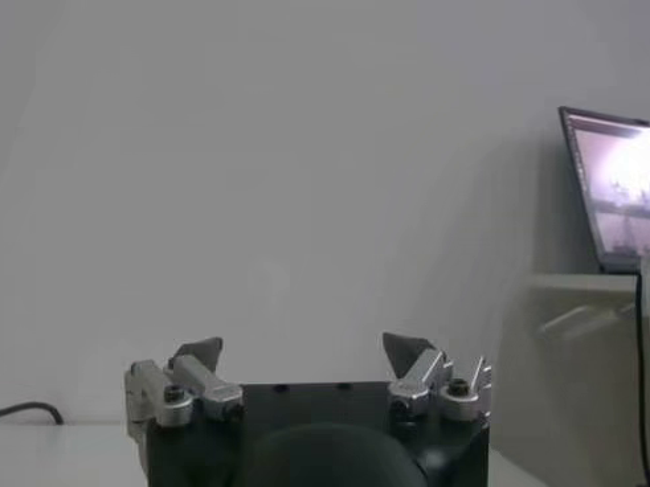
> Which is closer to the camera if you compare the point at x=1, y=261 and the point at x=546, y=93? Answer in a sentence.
Between the point at x=1, y=261 and the point at x=546, y=93, the one closer to the camera is the point at x=1, y=261.
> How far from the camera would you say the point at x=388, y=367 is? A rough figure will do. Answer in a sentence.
The depth of the point at x=388, y=367 is 60 centimetres.
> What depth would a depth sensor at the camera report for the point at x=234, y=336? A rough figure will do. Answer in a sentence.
From the lens, the point at x=234, y=336 is about 54 centimetres away.
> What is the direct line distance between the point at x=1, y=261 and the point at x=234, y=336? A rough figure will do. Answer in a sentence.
The real-world distance between the point at x=1, y=261 and the point at x=234, y=336 is approximately 28 centimetres.
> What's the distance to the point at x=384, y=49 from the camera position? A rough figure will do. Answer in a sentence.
The z-distance from the camera to the point at x=384, y=49 is 61 centimetres.
